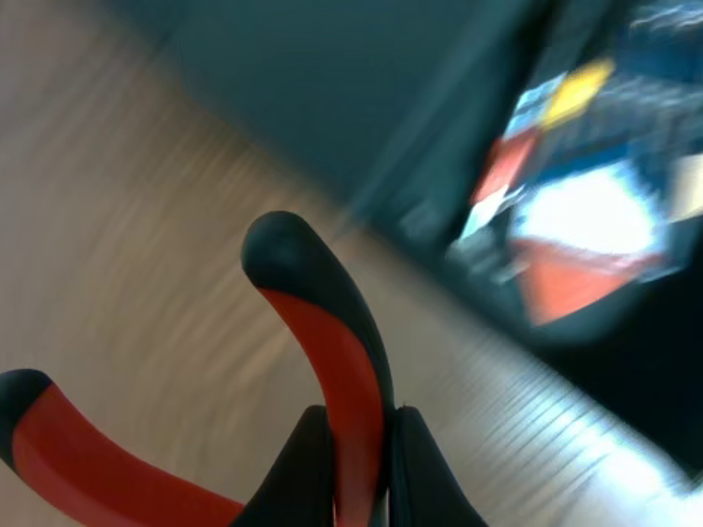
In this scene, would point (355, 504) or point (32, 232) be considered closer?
point (355, 504)

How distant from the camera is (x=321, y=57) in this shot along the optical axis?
271 mm

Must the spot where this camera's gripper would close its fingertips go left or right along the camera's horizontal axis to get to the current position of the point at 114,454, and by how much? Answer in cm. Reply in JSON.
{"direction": "left", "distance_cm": 4.9}

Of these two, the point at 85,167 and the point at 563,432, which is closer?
the point at 563,432

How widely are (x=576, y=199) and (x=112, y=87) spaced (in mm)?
278

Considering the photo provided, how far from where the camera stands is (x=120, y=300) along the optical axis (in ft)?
1.026

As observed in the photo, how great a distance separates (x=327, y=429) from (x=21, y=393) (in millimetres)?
59

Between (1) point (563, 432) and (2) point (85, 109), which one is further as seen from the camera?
(2) point (85, 109)

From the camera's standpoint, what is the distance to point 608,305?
0.255 metres

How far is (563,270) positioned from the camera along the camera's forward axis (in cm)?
23.8

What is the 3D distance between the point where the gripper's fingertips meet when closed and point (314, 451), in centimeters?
2.4

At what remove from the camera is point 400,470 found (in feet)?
0.230

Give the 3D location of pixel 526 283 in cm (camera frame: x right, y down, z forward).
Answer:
(9.5, 1.1, 25.4)

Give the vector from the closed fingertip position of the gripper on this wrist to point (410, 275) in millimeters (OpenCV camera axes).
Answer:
(32, -27, 182)

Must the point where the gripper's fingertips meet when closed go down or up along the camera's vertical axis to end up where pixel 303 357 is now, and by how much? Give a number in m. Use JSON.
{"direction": "down", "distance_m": 0.024}

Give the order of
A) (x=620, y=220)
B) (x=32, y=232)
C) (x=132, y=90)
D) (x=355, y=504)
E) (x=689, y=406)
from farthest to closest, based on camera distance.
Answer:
1. (x=32, y=232)
2. (x=132, y=90)
3. (x=689, y=406)
4. (x=620, y=220)
5. (x=355, y=504)

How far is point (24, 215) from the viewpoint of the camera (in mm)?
318

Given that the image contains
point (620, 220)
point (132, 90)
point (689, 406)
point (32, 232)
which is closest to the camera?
point (620, 220)

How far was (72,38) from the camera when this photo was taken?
0.298m

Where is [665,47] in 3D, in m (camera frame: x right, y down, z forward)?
(0.158, -0.109, 0.232)

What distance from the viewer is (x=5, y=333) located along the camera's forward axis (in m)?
0.331

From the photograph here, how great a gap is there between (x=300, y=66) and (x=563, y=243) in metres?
0.174

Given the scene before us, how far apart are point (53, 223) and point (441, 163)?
0.826 ft

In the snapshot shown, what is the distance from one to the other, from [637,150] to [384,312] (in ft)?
0.518

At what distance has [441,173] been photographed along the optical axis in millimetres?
266

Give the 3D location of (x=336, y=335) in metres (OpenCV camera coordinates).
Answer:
(-0.002, 0.012, 0.079)

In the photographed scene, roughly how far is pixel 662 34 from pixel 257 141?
22.3 cm
